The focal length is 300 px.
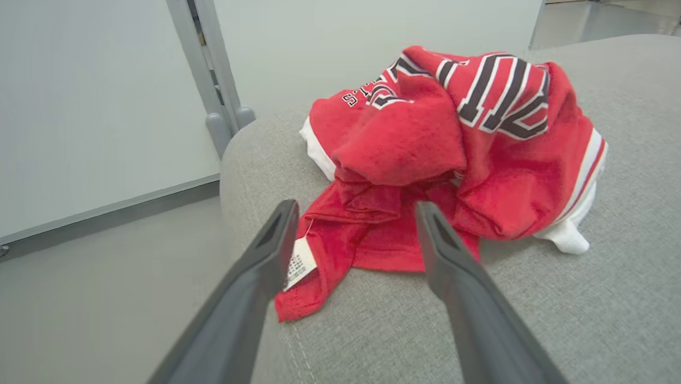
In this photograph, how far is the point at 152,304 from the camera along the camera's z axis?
59.5cm

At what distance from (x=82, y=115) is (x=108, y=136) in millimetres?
60

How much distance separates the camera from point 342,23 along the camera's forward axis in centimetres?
71.5

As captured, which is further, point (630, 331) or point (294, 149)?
point (294, 149)

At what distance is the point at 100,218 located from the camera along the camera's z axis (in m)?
0.806

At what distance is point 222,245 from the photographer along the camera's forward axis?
0.709 m

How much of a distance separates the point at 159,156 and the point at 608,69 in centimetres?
89.6

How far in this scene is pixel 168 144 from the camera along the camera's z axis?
707 millimetres

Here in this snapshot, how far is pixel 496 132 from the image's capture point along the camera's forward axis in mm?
164

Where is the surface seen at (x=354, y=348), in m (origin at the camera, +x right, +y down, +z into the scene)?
(0.009, 0.098, 0.179)

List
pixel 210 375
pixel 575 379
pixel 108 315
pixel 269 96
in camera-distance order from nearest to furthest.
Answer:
pixel 210 375 → pixel 575 379 → pixel 108 315 → pixel 269 96

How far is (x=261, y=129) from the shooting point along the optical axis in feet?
1.350

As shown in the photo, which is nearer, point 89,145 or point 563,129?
point 563,129

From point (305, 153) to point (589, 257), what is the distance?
268mm

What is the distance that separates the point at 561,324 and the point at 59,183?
912 millimetres

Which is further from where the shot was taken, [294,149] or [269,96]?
[269,96]

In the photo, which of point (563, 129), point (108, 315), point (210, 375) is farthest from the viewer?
point (108, 315)

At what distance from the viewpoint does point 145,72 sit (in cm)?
61.3

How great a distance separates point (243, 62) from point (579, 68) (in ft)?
2.103

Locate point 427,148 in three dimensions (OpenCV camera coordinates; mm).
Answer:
(46, -23, 154)

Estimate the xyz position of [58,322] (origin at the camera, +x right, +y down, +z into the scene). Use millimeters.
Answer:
(-580, 268, 569)

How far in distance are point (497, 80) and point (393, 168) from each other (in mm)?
74

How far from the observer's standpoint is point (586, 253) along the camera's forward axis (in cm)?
19.2
